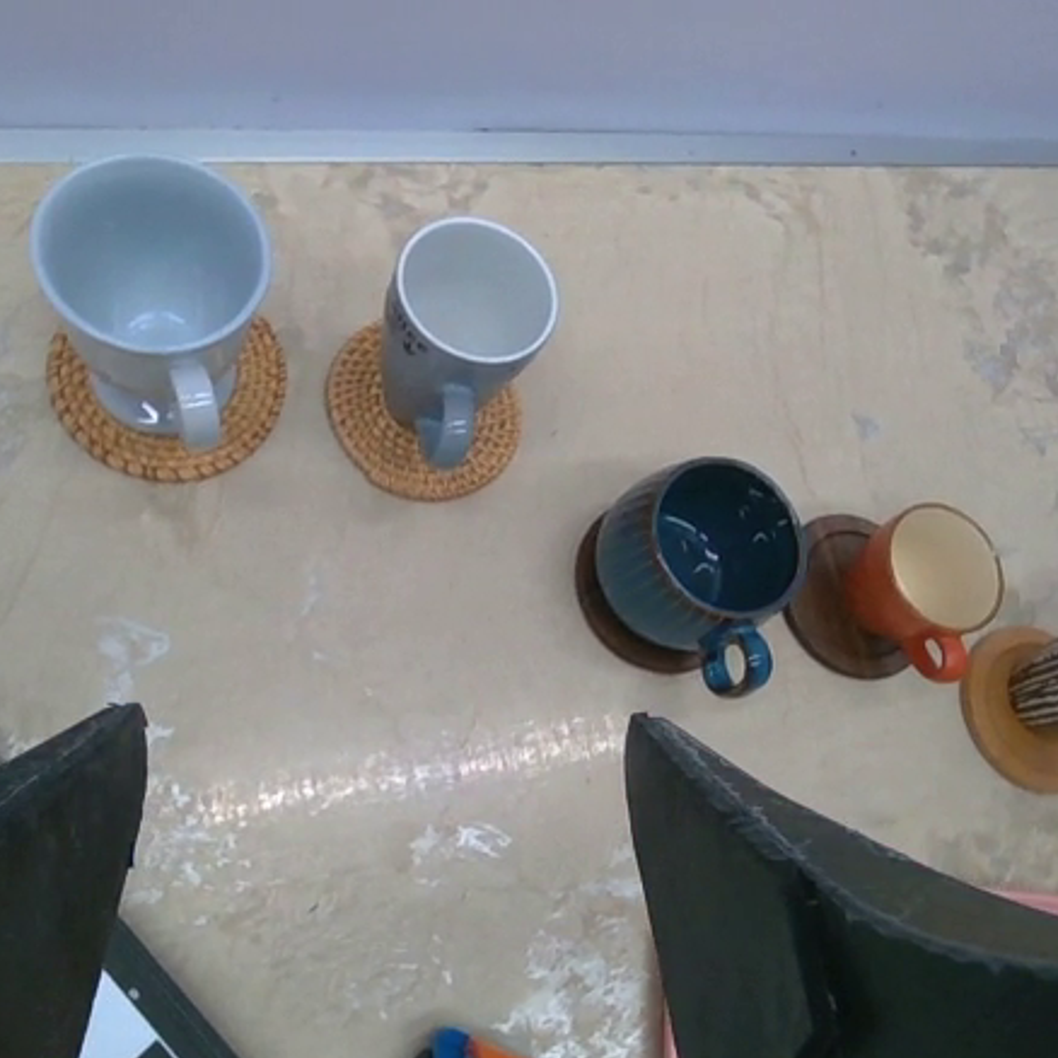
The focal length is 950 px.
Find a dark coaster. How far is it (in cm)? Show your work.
Pixel: (820, 619)
Edge pixels: (817, 518), (856, 677)
Size in pixels = √((856 − 817)² + (677 − 518)²) = 164 px
Physical size ≈ 8.7 cm
Distance = focal length × physical size ÷ size in pixels = 950 × 8.7 ÷ 164 = 50.4 cm
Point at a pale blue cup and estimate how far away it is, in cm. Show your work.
Pixel: (148, 247)
Edge pixels: (102, 405), (179, 161)
Size in pixels = √((179 − 102)² + (405 − 161)²) = 256 px
Physical size ≈ 11.0 cm
Distance = focal length × physical size ÷ size in pixels = 950 × 11.0 ÷ 256 = 40.8 cm
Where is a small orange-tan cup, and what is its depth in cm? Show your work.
Pixel: (928, 583)
Edge pixels: (894, 642), (972, 520)
Size in pixels = √((972 − 894)² + (642 − 520)²) = 145 px
Physical size ≈ 7.0 cm
Distance = focal length × physical size ÷ size in pixels = 950 × 7.0 ÷ 145 = 45.9 cm
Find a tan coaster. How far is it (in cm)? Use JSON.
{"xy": [380, 445], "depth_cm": 45.3}
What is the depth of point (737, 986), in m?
0.095
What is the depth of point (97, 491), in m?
0.418
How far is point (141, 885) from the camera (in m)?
0.375
